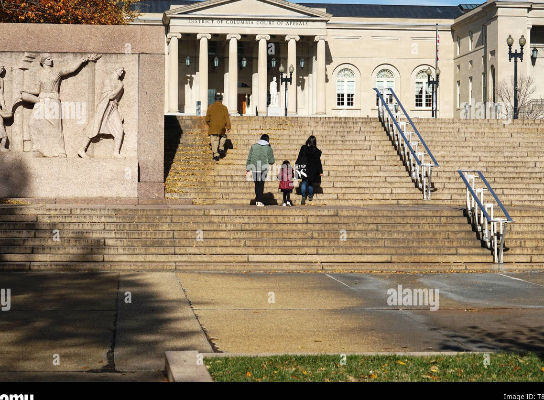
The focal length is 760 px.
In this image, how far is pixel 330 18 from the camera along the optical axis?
6929cm

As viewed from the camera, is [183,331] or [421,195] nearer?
[183,331]

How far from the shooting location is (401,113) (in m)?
62.4

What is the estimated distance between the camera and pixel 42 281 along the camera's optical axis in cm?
1169

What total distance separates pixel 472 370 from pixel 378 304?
151 inches

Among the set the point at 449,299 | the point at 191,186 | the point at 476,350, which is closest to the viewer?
the point at 476,350

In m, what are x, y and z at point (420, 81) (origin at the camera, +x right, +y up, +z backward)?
(15.21, 12.15, -77.31)

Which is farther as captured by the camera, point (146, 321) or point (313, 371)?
point (146, 321)

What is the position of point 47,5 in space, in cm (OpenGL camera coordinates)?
(-841, 731, -2827)

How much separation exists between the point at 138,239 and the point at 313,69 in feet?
198

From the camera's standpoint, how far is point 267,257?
1407 cm

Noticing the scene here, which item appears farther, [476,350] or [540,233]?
[540,233]

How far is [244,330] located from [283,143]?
50.2 ft

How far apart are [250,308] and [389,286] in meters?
2.98

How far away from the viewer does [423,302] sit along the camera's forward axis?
1056 cm

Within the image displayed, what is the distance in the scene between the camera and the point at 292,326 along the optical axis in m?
8.73

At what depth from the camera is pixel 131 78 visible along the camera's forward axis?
1789 cm

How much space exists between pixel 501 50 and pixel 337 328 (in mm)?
62382

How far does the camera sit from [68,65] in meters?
17.5

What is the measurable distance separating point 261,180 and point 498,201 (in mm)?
5354

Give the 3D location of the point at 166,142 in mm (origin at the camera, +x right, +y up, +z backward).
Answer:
(-3195, 1739, -22882)

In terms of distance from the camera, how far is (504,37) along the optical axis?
218ft
